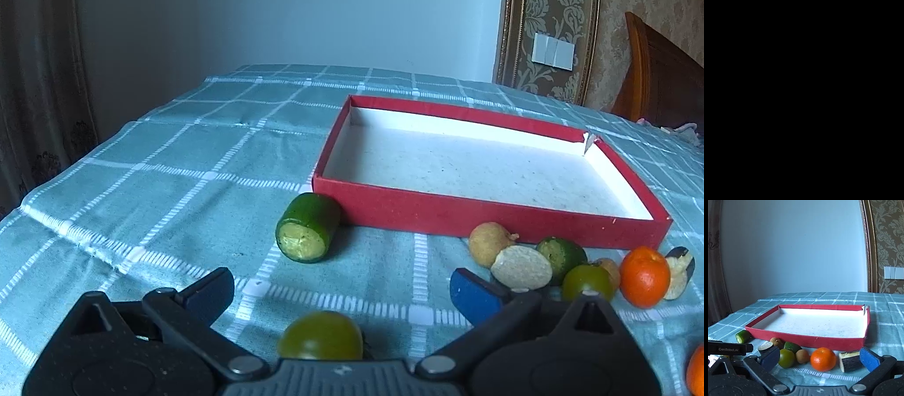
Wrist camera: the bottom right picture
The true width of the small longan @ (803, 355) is 2.4cm.
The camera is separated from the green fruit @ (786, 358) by 22.2cm.
